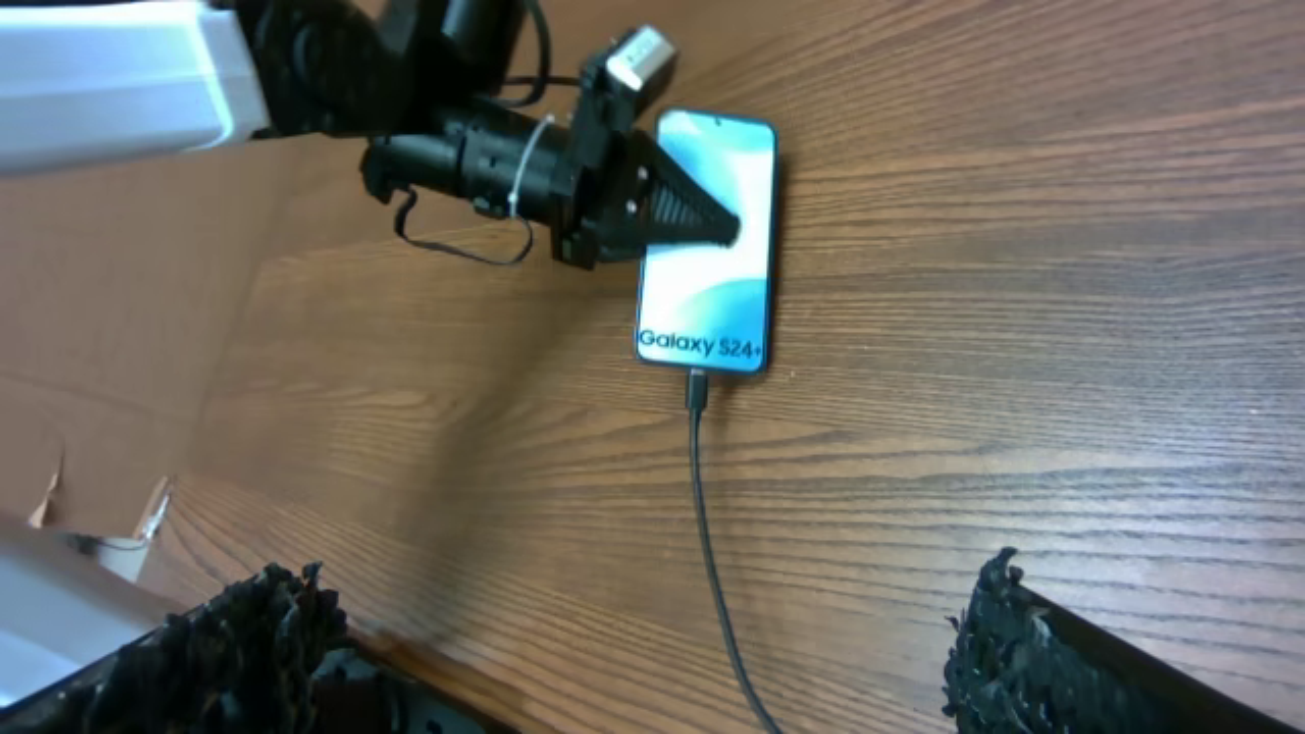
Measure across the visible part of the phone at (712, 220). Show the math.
Physical size ≈ 14.5 cm
Edges: (699, 364), (722, 115)
Apparent size = √((722 - 699)² + (364 - 115)²) = 250 px
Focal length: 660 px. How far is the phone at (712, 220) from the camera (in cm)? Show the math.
Distance = focal length × physical size / apparent size = 660 × 14.5 / 250 = 38.3 cm
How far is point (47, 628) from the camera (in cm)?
27.4
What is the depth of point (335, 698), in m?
0.393
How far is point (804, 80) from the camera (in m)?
0.441
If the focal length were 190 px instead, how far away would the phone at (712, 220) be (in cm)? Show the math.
Distance = focal length × physical size / apparent size = 190 × 14.5 / 250 = 11.0 cm
